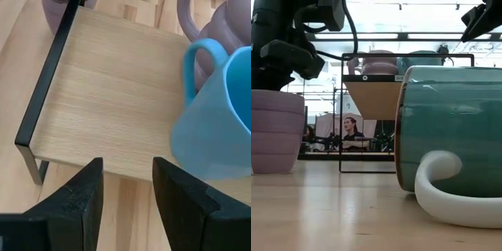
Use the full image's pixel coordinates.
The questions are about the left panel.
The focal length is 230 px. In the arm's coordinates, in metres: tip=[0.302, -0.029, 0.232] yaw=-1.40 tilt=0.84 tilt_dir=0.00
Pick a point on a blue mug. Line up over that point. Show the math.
Blue mug: pixel (250, 111)
Going straight down, the gripper lands at: (85, 213)
Gap right in the picture ≈ 0.130 m
Gap up in the picture ≈ 0.072 m
Picture right, in the arm's axes = (cos(yaw), sin(yaw)) = (cos(-1.40), sin(-1.40)) = (0.170, -0.985)
Picture up, in the arm's axes = (-sin(yaw), cos(yaw)) = (0.985, 0.170)
Move = gap right * picture right + gap up * picture up = 0.130 * (0.170, -0.985) + 0.072 * (0.985, 0.170) = (0.093, -0.116) m
Goal = tip + move = (0.302, -0.029) + (0.093, -0.116) = (0.395, -0.145) m
Length of the move = sqrt(0.093^2 + (-0.116)^2) = 0.149 m
Lined up before moving (within 0.02 m)? 0.149 >= 0.02, so no
